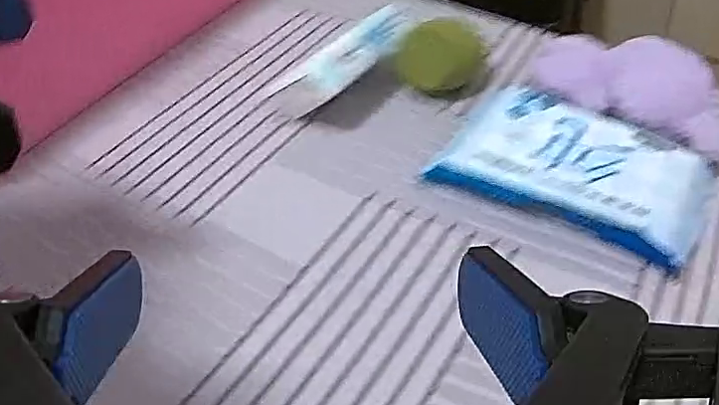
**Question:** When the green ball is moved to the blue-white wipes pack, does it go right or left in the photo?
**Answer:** right

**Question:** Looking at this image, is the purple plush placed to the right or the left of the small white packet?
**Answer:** right

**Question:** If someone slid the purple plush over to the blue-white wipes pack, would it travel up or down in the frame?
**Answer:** down

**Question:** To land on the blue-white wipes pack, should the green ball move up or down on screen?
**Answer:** down

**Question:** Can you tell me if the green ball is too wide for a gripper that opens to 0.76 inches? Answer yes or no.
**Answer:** yes

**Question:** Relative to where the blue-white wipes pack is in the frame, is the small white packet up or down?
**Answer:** up

